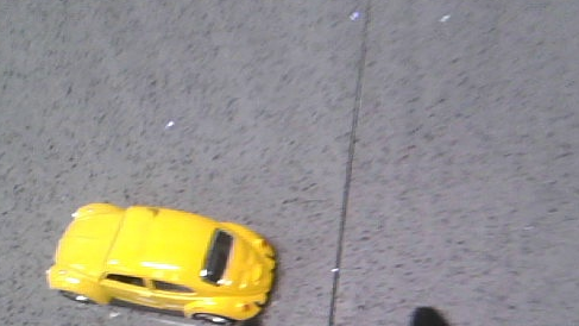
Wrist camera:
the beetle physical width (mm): 49
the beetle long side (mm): 106
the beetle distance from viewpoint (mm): 261
